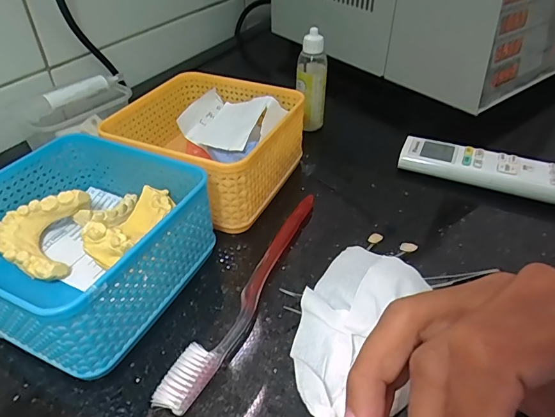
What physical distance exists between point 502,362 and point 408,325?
40 millimetres

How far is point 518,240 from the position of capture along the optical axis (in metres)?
0.311

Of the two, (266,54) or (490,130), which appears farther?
(266,54)

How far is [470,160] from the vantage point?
391 millimetres

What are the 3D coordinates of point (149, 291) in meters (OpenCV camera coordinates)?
(-0.074, 0.048, 0.242)

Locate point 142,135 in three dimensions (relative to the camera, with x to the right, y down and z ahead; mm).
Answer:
(-119, -64, 367)

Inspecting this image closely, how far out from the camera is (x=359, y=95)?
558mm

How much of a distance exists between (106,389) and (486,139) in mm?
507

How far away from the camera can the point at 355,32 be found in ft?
1.712

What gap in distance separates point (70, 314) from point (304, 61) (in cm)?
33.7

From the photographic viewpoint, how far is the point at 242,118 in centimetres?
35.5

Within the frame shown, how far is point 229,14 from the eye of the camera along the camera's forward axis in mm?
685

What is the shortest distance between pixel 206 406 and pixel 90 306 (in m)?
0.079

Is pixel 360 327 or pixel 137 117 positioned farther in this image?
pixel 137 117

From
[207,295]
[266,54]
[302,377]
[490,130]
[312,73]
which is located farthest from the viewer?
[266,54]

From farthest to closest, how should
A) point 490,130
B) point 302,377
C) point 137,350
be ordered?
1. point 490,130
2. point 137,350
3. point 302,377

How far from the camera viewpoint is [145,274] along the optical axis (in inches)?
9.20

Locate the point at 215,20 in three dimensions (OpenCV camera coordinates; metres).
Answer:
(-0.104, -0.314, 0.698)

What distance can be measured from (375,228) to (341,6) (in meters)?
0.336

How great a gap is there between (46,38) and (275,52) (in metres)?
0.349

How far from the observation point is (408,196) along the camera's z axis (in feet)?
1.162

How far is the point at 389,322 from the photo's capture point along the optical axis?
149 mm

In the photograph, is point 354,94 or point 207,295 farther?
point 354,94
